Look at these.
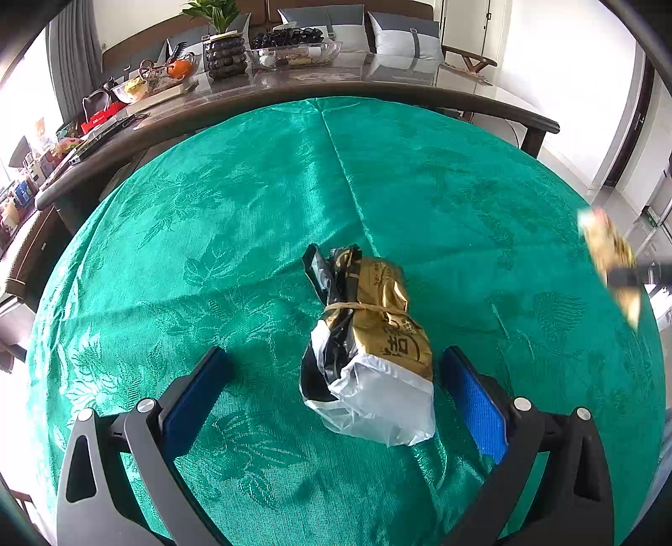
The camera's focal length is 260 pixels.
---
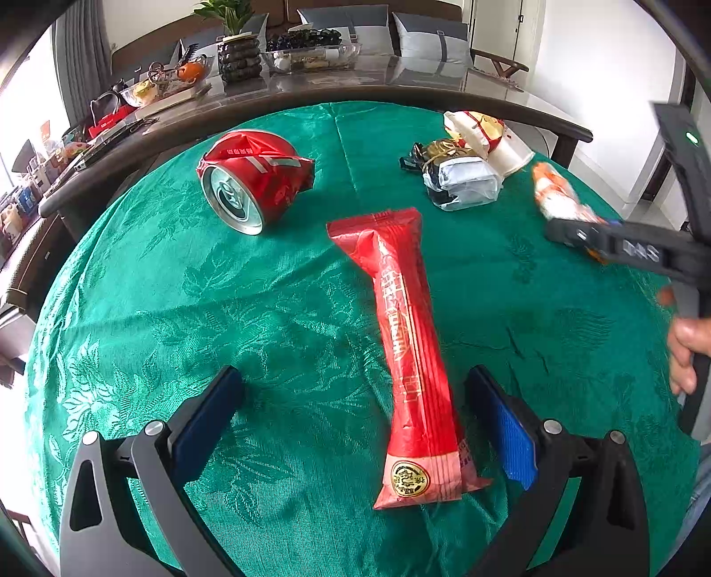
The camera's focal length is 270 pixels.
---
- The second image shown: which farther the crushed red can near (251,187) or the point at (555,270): the point at (555,270)
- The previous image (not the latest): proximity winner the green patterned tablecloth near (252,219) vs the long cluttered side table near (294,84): the green patterned tablecloth
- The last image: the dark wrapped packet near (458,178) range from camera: 0.156 m
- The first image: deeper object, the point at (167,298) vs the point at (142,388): the point at (167,298)
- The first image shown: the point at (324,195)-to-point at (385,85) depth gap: 0.146 m
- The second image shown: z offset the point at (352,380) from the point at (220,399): 0.023 m
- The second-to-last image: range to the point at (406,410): 0.073 m
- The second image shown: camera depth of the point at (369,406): 0.104 m
